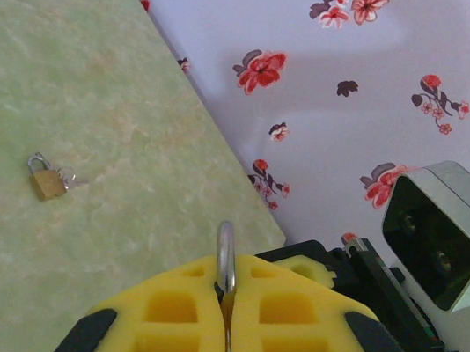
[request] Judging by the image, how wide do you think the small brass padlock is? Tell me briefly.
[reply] Around 1.0 in, I'd say.
